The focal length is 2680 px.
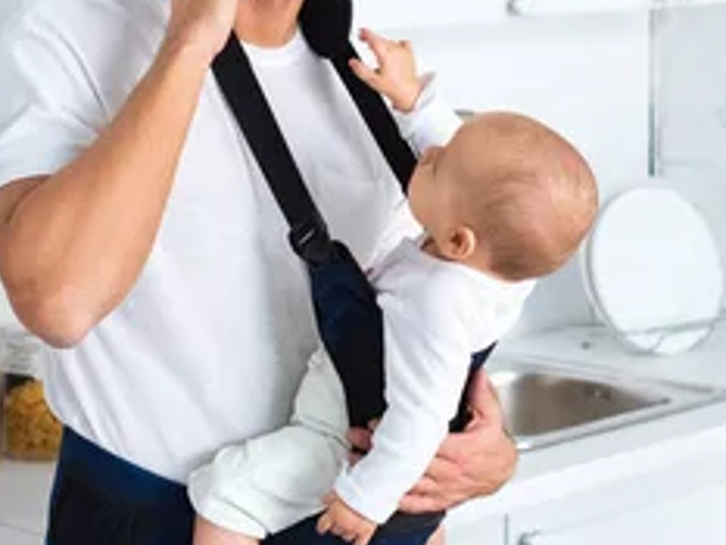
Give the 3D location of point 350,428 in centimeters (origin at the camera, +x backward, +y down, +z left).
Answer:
(-238, 14, 1)

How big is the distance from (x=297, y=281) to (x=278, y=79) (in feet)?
0.64

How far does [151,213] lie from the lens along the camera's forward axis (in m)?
2.25

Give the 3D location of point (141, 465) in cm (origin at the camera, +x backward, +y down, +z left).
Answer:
(-240, 17, 20)

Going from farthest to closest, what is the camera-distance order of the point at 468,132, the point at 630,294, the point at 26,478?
the point at 630,294
the point at 26,478
the point at 468,132

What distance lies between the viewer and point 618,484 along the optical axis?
10.4 ft

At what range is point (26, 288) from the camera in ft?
7.35

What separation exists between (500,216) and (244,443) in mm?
315

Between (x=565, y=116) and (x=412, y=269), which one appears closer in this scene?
(x=412, y=269)

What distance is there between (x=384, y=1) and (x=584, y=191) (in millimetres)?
829

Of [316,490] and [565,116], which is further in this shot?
[565,116]

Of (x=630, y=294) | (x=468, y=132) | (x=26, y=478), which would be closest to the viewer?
(x=468, y=132)

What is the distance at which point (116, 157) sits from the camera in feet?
7.30

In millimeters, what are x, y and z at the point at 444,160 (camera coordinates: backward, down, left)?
(-2335, -98, -71)

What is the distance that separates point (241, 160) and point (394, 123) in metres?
0.15

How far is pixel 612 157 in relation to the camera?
398 centimetres

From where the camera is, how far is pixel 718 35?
396cm

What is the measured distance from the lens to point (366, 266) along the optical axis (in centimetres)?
249

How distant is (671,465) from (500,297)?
94 centimetres

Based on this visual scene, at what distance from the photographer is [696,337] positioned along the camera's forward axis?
3.70 meters

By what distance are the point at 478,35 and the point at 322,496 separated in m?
1.42

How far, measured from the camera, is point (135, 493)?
7.85 feet

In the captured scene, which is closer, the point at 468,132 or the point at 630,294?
the point at 468,132
